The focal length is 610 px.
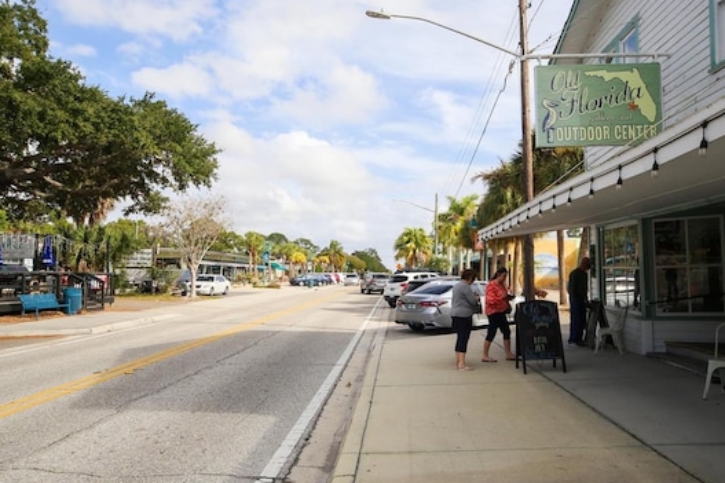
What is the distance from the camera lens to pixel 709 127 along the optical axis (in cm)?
474

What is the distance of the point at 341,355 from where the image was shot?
1287 cm

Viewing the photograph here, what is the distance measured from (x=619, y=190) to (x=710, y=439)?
304cm

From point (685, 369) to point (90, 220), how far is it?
4038cm

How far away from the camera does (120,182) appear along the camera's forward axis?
22.8 metres

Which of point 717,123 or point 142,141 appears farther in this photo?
point 142,141

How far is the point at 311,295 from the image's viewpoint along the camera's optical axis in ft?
149

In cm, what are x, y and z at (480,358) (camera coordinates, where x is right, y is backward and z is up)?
(218, -1123, -216)

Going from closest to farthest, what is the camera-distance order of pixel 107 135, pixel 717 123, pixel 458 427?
pixel 717 123
pixel 458 427
pixel 107 135

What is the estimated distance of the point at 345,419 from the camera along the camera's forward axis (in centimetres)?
732

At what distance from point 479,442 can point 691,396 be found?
10.6 feet

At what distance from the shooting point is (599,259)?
43.4 ft

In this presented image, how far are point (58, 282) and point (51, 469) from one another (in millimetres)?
20793

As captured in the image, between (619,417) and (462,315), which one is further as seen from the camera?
(462,315)

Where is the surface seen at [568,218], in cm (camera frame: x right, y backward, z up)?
(398, -1172, 45)

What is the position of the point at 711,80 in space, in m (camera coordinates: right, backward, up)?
(5.05, -8.75, 2.33)

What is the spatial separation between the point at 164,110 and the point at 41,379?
13984 mm

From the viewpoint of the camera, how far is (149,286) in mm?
42786

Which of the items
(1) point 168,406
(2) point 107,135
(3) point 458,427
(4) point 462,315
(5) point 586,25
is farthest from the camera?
(2) point 107,135

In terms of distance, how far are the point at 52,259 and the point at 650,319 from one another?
24.8m

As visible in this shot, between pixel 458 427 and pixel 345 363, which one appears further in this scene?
pixel 345 363

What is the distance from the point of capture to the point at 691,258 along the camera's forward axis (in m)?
10.1

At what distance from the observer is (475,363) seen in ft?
34.6
